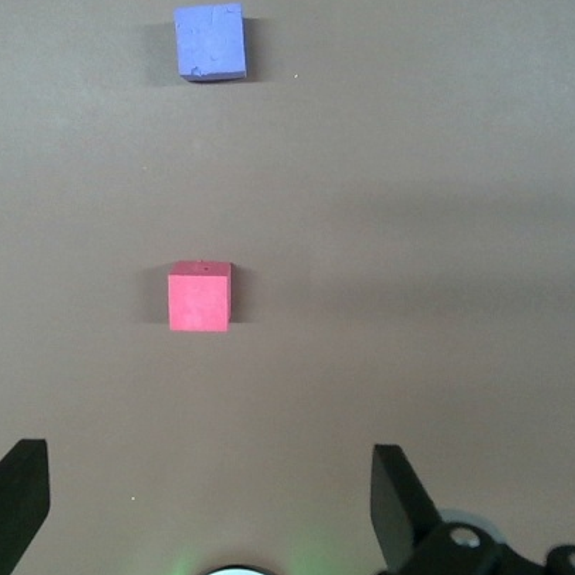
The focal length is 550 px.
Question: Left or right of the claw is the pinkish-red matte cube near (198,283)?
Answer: Left, as far as I can tell.

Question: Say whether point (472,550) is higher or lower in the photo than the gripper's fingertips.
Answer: Point (472,550) is lower in the photo.

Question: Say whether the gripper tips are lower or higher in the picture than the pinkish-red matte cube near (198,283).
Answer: In the picture, the gripper tips appear lower than the pinkish-red matte cube near (198,283).

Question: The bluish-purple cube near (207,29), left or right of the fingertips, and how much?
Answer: I'd say 24mm to the left.

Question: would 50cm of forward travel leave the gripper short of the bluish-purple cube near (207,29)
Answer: No.

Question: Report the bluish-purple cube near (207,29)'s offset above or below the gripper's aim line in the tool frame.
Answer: You'd move 249mm up.

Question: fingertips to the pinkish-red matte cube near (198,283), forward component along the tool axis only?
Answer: 388mm from the fingertips.

